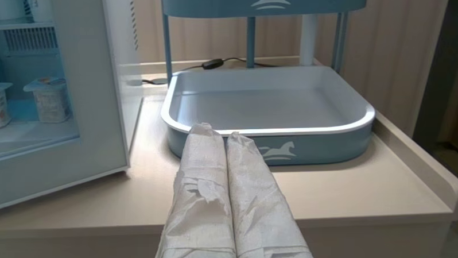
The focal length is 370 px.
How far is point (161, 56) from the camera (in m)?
1.023
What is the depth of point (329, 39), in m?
0.988
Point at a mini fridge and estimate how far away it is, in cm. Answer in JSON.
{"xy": [25, 161], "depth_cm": 49.6}
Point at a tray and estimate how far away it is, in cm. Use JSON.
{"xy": [293, 107], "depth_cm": 75.1}
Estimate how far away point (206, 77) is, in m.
0.835
